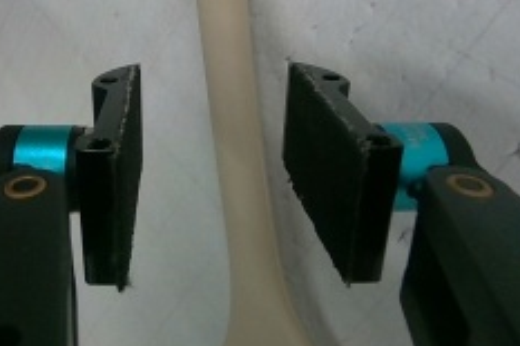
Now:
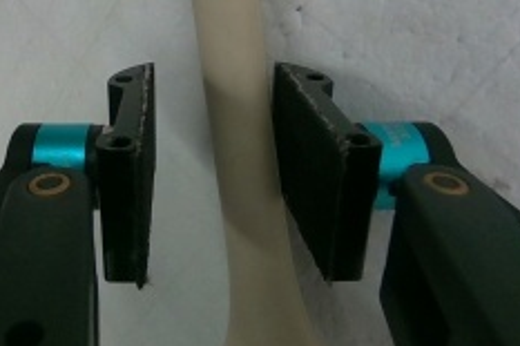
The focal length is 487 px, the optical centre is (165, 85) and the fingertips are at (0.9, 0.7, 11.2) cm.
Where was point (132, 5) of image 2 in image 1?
[168, 61]
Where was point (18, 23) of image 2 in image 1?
[84, 77]
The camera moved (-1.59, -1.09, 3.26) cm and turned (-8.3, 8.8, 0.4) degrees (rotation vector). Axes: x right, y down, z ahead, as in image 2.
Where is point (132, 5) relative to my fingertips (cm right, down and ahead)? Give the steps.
Match in image 1: (168, 61)
Lens distortion: small
Without the rotation = (168, 61) rotated by (8.3, -8.8, -0.4) degrees = (91, -11)
Shift in x = 91 - 132 = -41 px
Pixels from centre = 91 - 165 = -74 px
Depth = (focal length * move right - pixels from centre * move ahead) / shift = (487 * (-1.59) - (-74) * 3.26) / (-41) = (-774.33 - (-241.24)) / (-41) = -533.09 / (-41) = 13.0 cm
Right of the camera = (x - centre x) * depth / focal length = (132 - 165) * 13.0 / 487 = -0.9 cm
Down from the camera = (y - centre y) * depth / focal length = (5 - 85) * 13.0 / 487 = -2.1 cm
Offset = (right, down, depth) - fingertips = (-0.9, -2.1, 13.0) - (0.9, 0.7, 11.2) = (-1.8, -2.8, 1.8) cm
Between the fingers? no
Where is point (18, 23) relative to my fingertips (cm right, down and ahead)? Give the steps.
Match in image 1: (84, 77)
Lens distortion: small
Without the rotation = (84, 77) rotated by (8.3, -8.8, -0.4) degrees = (2, 5)
Shift in y = 5 - 23 = -18 px
Pixels from centre = 5 - 85 = -80 px
Depth = (focal length * move down - pixels from centre * move ahead) / shift = (487 * (-1.09) - (-80) * 3.26) / (-18) = (-530.83 - (-260.8)) / (-18) = -270.03 / (-18) = 15.0 cm
Right of the camera = (x - centre x) * depth / focal length = (18 - 165) * 15.0 / 487 = -4.5 cm
Down from the camera = (y - centre y) * depth / focal length = (23 - 85) * 15.0 / 487 = -1.9 cm
Offset = (right, down, depth) - fingertips = (-4.5, -1.9, 15.0) - (0.9, 0.7, 11.2) = (-5.4, -2.6, 3.8) cm
Between the fingers? no
